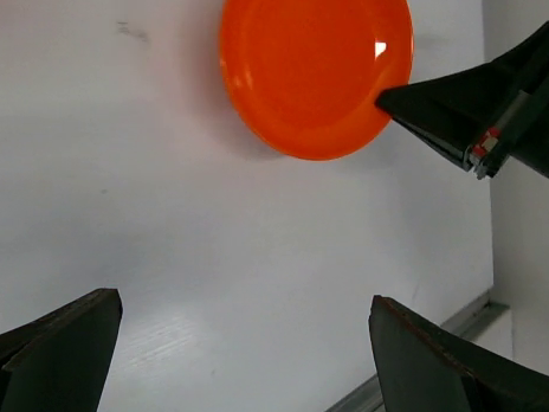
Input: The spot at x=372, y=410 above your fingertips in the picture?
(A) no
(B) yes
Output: A
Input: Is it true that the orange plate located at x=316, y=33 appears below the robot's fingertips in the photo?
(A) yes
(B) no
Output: B
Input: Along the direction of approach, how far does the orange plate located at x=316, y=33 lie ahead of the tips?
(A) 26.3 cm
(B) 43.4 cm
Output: A
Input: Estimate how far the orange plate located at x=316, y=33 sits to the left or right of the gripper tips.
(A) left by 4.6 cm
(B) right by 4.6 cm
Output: B
